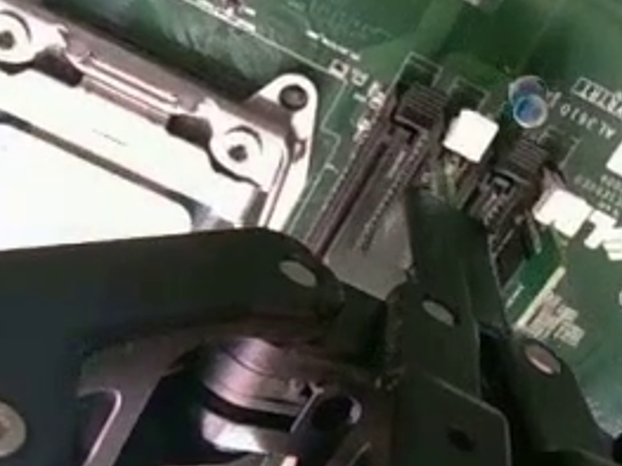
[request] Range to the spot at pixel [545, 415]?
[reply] 115 mm
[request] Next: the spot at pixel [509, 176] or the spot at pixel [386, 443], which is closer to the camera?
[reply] the spot at pixel [386, 443]
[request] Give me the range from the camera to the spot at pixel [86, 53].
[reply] 176 mm
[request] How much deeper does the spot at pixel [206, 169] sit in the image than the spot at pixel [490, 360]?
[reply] 54 mm
